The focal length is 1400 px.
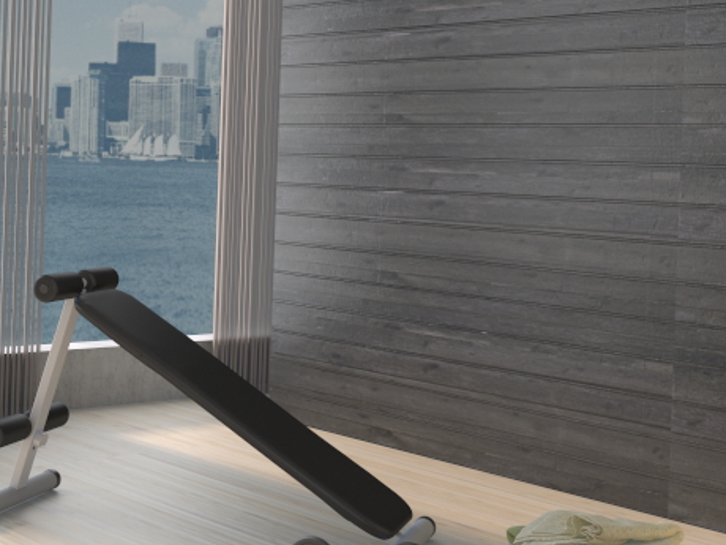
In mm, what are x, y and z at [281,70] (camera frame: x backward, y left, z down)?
(-5989, 349, -870)

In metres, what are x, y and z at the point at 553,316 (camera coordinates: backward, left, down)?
(-4.99, -0.66, 0.15)

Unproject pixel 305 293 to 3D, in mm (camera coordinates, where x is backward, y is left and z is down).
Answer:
(-5920, 245, 85)

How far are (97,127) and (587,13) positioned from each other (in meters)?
30.6

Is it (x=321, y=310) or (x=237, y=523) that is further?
(x=321, y=310)

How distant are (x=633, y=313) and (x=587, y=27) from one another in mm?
979

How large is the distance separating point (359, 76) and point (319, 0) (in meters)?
0.41

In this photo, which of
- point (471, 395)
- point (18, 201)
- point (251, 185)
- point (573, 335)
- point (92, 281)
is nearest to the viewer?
point (92, 281)

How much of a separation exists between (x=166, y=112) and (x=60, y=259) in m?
4.54

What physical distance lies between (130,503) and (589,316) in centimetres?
167

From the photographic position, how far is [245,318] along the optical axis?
658cm

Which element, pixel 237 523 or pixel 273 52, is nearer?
pixel 237 523

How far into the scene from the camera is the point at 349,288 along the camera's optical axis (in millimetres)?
5726

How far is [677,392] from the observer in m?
4.65

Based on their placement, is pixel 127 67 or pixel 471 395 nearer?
pixel 471 395

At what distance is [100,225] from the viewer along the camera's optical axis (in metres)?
34.6

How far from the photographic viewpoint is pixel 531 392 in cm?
507

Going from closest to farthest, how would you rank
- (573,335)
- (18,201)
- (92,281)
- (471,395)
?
(92,281) < (573,335) < (471,395) < (18,201)

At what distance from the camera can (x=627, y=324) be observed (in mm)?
4774

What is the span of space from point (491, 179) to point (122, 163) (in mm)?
30254

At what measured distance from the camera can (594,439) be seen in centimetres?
489

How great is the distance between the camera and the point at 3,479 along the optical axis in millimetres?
4691

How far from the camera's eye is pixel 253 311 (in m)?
6.60
